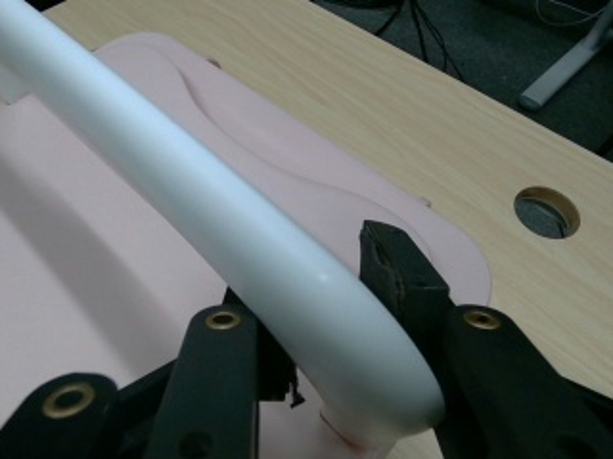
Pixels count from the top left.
Operator: What's the range from the camera to point (454, 171) in inches? Round it. Write numbers in words.
Robot: Fourteen inches
Operator: Work out how far point (363, 94) is from point (499, 113). [inches] Round it. Write numbers in words.
Robot: Five inches
Operator: Please report the distance between the lens and point (274, 295). [inches] Round it. Write numbers in words.
Robot: Three inches
